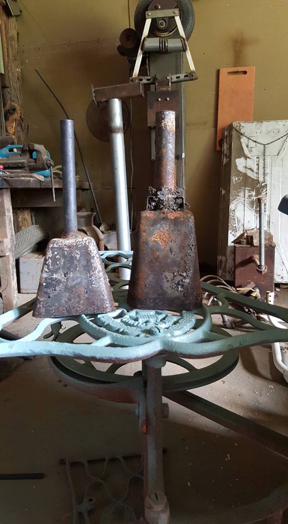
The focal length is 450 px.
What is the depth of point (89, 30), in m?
1.73
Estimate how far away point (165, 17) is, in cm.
139.5
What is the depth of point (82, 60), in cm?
175.2
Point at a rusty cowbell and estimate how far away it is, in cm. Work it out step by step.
Pixel: (165, 238)
Endpoints: (165, 111), (165, 309)
Apparent span = 309 - 111 = 198 px
Physical span ≈ 30.9 cm
Distance = focal length · physical span / apparent span = 450 · 30.9 / 198 = 70.2 cm
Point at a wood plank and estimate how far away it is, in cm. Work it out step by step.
Pixel: (234, 98)
Endpoints: (220, 149), (242, 67)
Apparent span = √((242 - 220)² + (149 - 67)²) = 85 px
Physical span ≈ 31.7 cm
Distance = focal length · physical span / apparent span = 450 · 31.7 / 85 = 167.8 cm
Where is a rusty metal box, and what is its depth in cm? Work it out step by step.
Pixel: (251, 268)
Endpoints: (240, 244), (265, 298)
Apparent span = √((265 - 240)² + (298 - 244)²) = 60 px
Physical span ≈ 19.3 cm
Distance = focal length · physical span / apparent span = 450 · 19.3 / 60 = 144.8 cm
